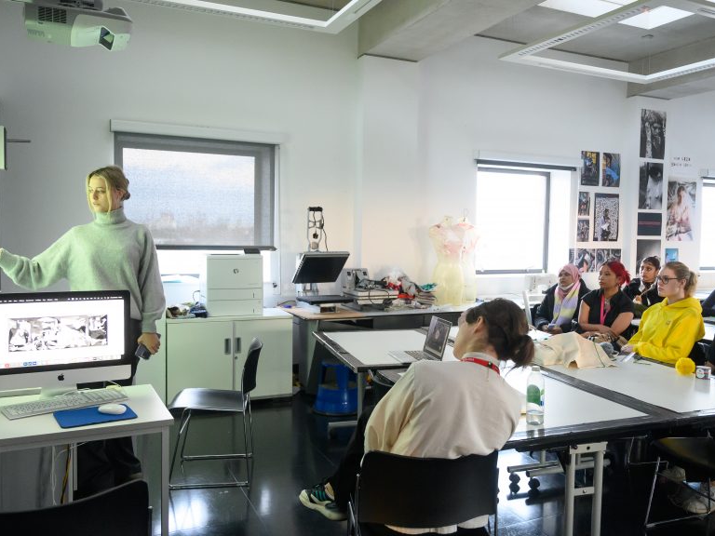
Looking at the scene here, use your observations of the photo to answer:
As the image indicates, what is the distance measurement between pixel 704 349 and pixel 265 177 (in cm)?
369

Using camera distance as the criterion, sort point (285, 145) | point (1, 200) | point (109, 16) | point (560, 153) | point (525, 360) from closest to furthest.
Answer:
point (525, 360), point (109, 16), point (1, 200), point (285, 145), point (560, 153)

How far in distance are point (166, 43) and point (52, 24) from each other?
6.80 ft

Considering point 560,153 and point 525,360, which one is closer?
point 525,360

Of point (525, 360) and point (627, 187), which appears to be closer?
point (525, 360)

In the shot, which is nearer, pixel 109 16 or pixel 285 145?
pixel 109 16

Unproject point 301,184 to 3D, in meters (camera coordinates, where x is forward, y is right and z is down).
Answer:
(5.72, -0.50, -0.74)

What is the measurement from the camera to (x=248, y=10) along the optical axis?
404cm

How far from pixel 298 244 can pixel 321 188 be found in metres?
0.55

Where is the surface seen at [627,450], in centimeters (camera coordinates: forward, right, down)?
(374, 163, 110)

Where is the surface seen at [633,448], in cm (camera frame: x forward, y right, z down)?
(385, 171, 112)

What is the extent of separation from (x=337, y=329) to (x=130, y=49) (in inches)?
107

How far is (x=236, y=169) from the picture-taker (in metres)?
5.51

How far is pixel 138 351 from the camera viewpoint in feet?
9.75

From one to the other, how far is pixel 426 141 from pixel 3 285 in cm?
374

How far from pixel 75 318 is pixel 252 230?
10.1 feet

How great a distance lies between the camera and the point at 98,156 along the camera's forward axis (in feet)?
16.6

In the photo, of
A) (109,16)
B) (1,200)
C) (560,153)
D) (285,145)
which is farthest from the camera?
(560,153)

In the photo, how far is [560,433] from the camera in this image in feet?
7.25

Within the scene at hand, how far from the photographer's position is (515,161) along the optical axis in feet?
21.4

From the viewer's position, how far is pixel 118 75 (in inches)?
199

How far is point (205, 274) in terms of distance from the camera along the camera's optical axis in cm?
488

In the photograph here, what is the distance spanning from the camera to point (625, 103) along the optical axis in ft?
23.2
